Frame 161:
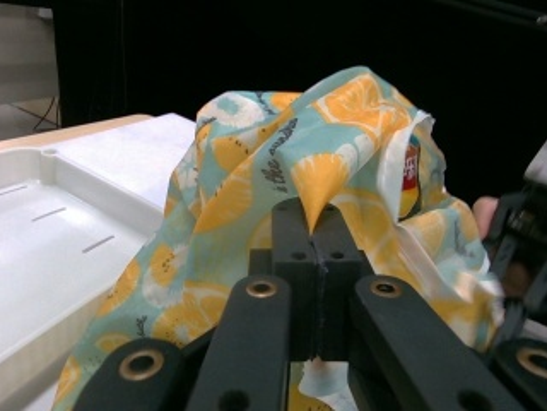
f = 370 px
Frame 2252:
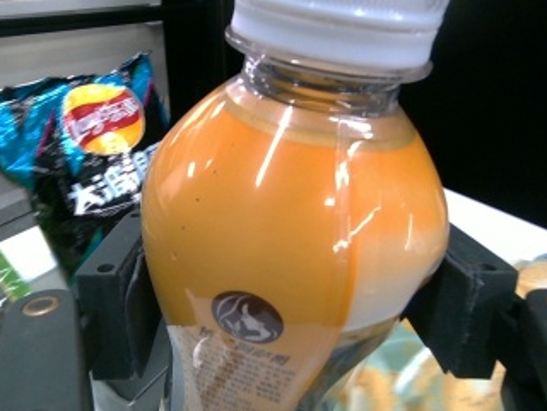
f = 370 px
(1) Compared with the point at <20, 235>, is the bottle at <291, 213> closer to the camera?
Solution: Yes.
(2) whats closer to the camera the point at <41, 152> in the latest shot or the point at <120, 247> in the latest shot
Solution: The point at <120, 247> in the latest shot.
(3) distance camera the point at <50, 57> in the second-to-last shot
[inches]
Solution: Around 64.3 in.
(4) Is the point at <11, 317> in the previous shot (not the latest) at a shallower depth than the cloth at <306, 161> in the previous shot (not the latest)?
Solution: No.
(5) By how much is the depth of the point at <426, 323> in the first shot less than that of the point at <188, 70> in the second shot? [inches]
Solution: 52.6 in.
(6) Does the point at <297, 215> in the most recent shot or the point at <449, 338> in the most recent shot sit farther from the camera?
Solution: The point at <449, 338> in the most recent shot.
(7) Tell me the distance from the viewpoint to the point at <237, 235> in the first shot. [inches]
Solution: Around 5.5 in.
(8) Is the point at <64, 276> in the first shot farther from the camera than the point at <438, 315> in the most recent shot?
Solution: Yes.
